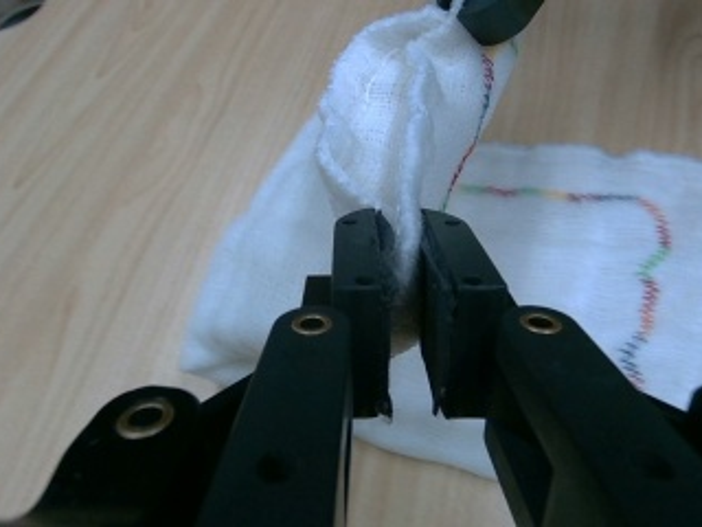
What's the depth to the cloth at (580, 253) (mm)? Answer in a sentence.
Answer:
Along the camera's viewing axis, the cloth at (580, 253) is 178 mm out.
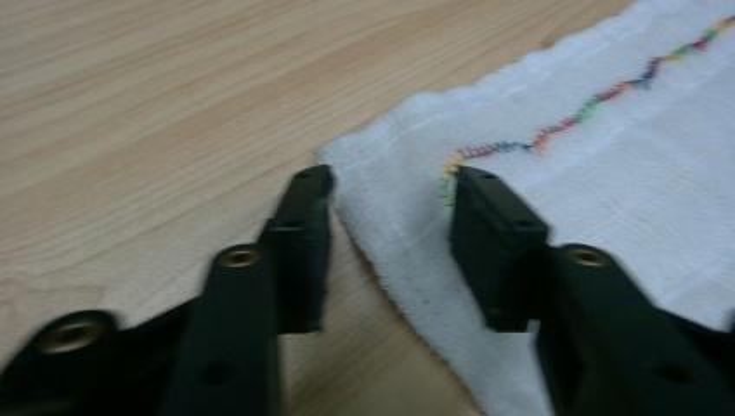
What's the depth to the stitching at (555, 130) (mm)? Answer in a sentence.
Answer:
Along the camera's viewing axis, the stitching at (555, 130) is 134 mm out.
